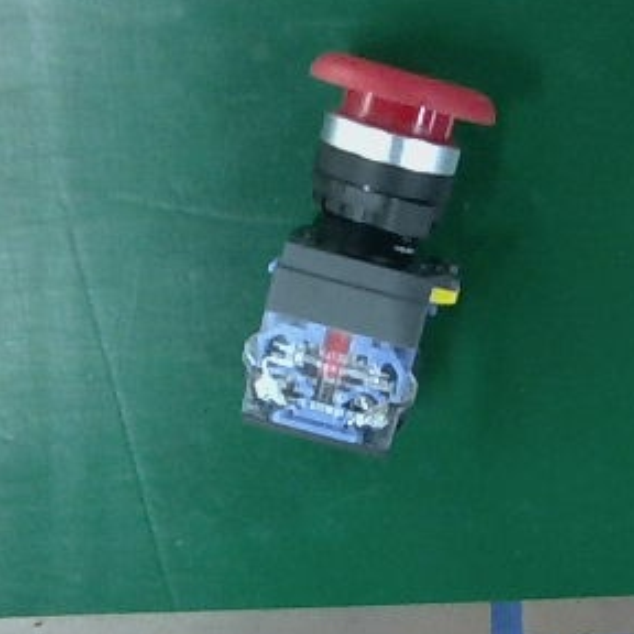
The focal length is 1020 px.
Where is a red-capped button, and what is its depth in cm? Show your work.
Position in the image: (390, 97)
Opposite edges: (392, 130), (408, 73)
Apparent span = √((408 - 392)² + (130 - 73)²) = 59 px
Physical span ≈ 1.2 cm
Depth = focal length · physical span / apparent span = 1020 · 1.2 / 59 = 20.7 cm
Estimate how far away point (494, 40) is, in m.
0.230
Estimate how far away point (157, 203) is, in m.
0.234
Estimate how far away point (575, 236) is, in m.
0.234
